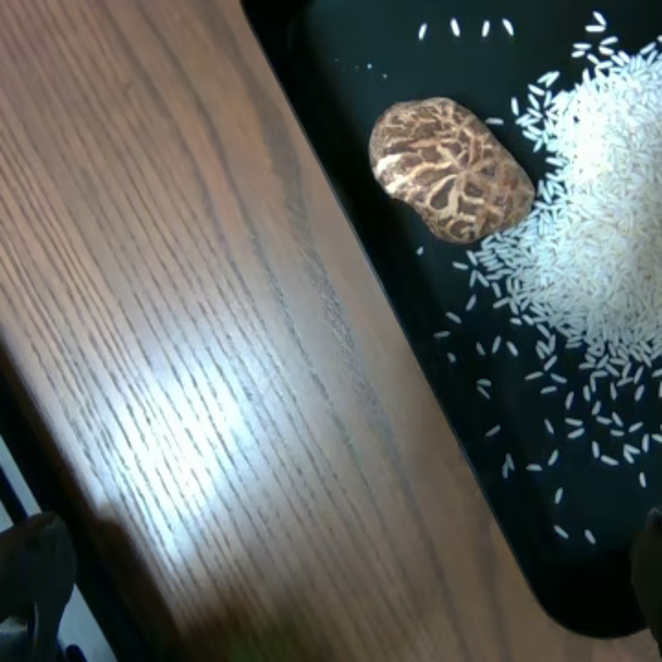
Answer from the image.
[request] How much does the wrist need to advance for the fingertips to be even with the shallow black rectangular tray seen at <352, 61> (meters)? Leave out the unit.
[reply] 0.190
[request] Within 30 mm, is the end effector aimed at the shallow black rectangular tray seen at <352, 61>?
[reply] nope
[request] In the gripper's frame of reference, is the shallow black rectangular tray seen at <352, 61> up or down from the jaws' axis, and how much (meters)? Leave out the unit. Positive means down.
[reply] -0.064
